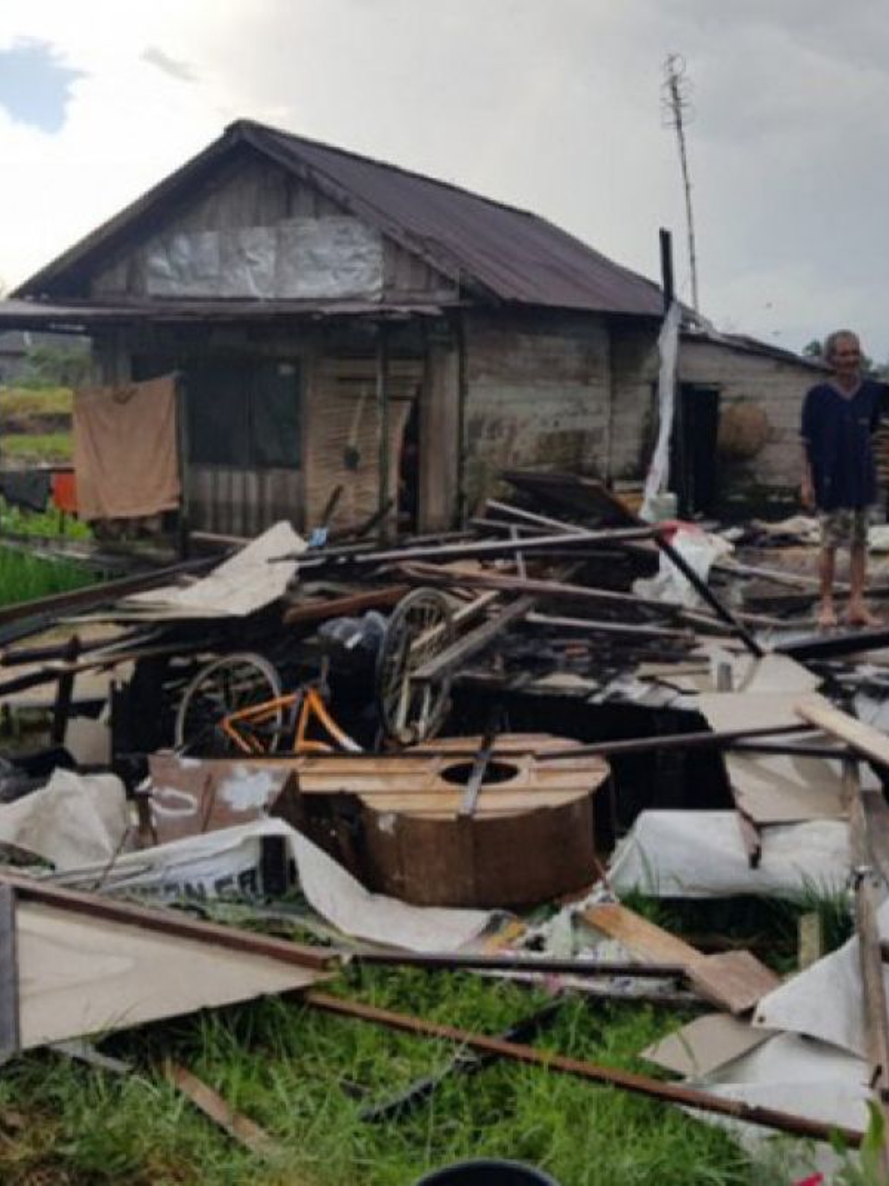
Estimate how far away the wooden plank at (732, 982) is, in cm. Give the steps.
Opposite edges: (700, 956), (754, 1009)
Real size ≈ 26.2 cm
Size in pixels = √((754 - 700)² + (1009 - 956)²) = 76 px
Focal length ≈ 1200 px
Distance from the camera = focal length · real size / size in pixels = 1200 · 26.2 / 76 = 413.7 cm
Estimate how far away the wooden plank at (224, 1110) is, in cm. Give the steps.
Opposite edges: (162, 1065), (279, 1158)
Real size ≈ 46.3 cm
Size in pixels = √((279 - 162)² + (1158 - 1065)²) = 149 px
Distance from the camera = focal length · real size / size in pixels = 1200 · 46.3 / 149 = 372.9 cm
